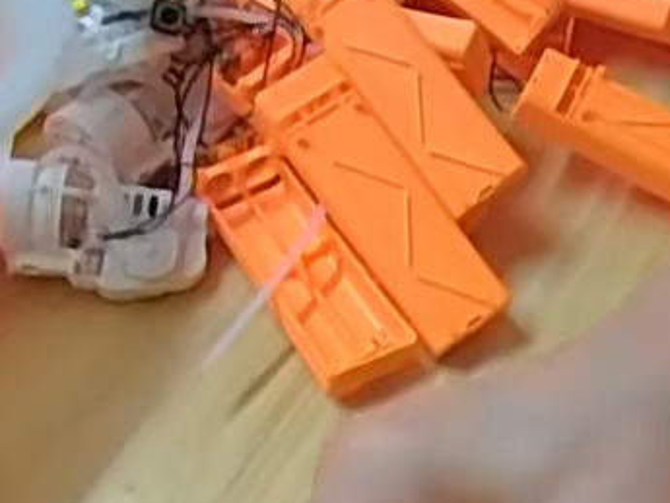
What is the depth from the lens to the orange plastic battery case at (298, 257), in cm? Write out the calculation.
Opposite edges: (230, 154), (385, 384)
Real span across the view ≈ 9.5 cm
Apparent span = √((385 − 230)² + (384 − 154)²) = 277 px
Focal length ≈ 1230 px
Distance from the camera = focal length × real span ÷ apparent span = 1230 × 9.5 ÷ 277 = 42.2 cm
